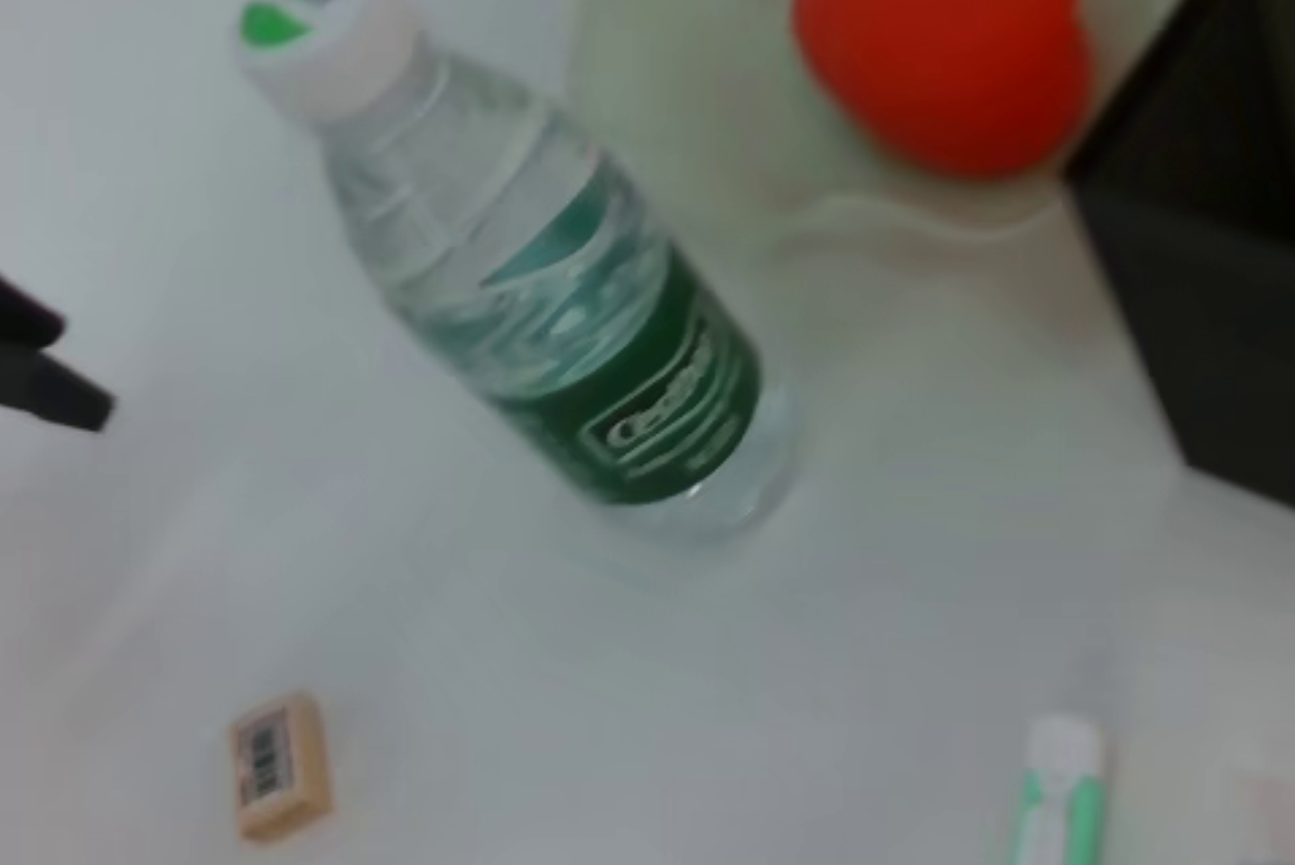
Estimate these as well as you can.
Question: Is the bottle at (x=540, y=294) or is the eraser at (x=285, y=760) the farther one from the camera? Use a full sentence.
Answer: Given the bottle at (x=540, y=294) and the eraser at (x=285, y=760), the farther one from the lens is the eraser.

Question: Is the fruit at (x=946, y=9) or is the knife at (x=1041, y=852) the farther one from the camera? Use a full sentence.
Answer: Given the fruit at (x=946, y=9) and the knife at (x=1041, y=852), the farther one from the lens is the fruit.

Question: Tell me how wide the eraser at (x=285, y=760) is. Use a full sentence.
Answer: Edge to edge, the eraser at (x=285, y=760) spans 2.4 centimeters.

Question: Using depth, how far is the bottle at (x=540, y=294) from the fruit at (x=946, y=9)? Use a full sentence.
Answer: From the bottle at (x=540, y=294) to the fruit at (x=946, y=9) it is 13.5 centimeters.

